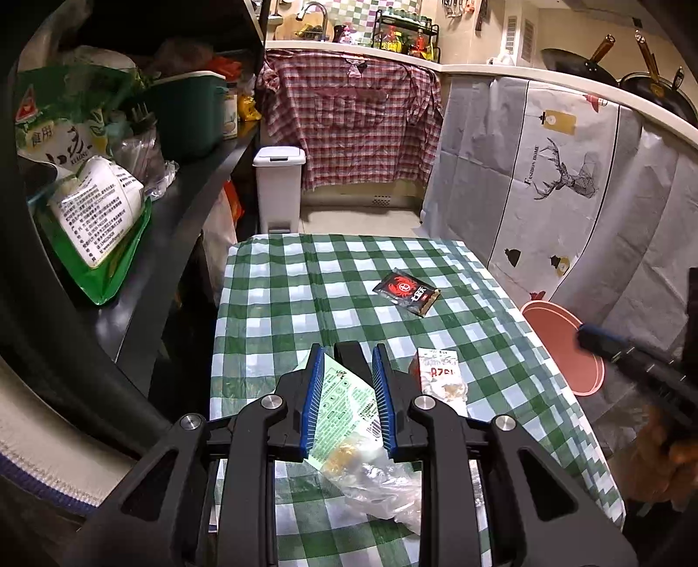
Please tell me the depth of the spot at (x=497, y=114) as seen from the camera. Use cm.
~67.5 centimetres
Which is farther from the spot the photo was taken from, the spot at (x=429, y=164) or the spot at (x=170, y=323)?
The spot at (x=429, y=164)
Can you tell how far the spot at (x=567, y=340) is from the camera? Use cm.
~47.2 centimetres
